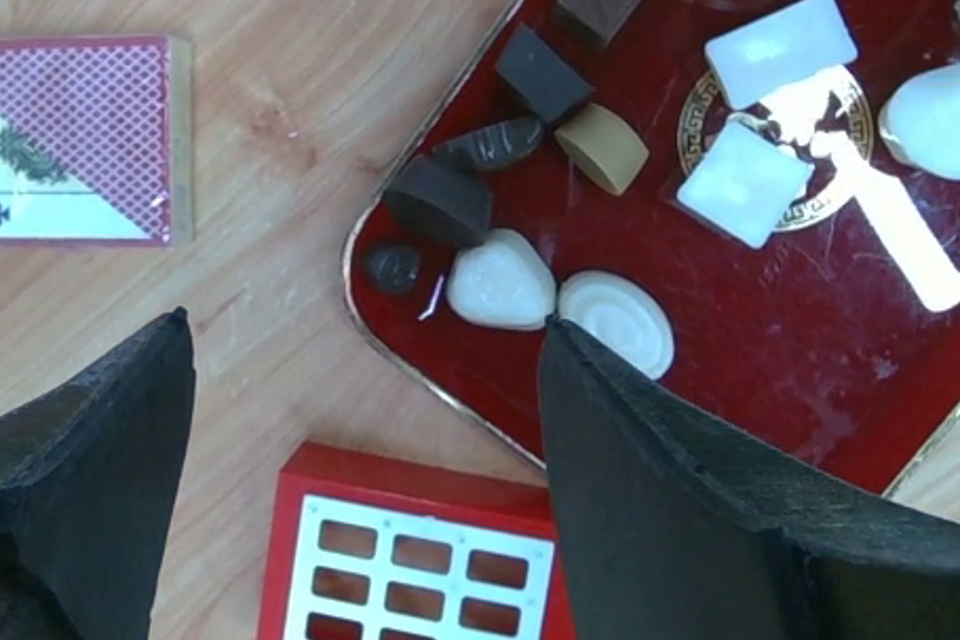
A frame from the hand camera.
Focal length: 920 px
Prompt: If a camera held a short fixed distance away must tile images to capture a whole object, which of the playing card near 43,121 or the white block near 794,43 would need more tiles?
A: the playing card
B: the white block
Response: A: the playing card

Prompt: Splitting the picture with one vertical line so the playing card near 43,121 and the white block near 794,43 land on different sides, which side gets the playing card near 43,121: right or left?
A: right
B: left
Response: B: left

Prompt: If someone assumed the white block near 794,43 was exactly as large as the playing card near 43,121, would they overestimate or underestimate the size of the white block near 794,43?
A: overestimate
B: underestimate
Response: A: overestimate

Prompt: Would the white block near 794,43 have to shift left in the image to move horizontally toward the playing card near 43,121?
A: no
B: yes
Response: B: yes

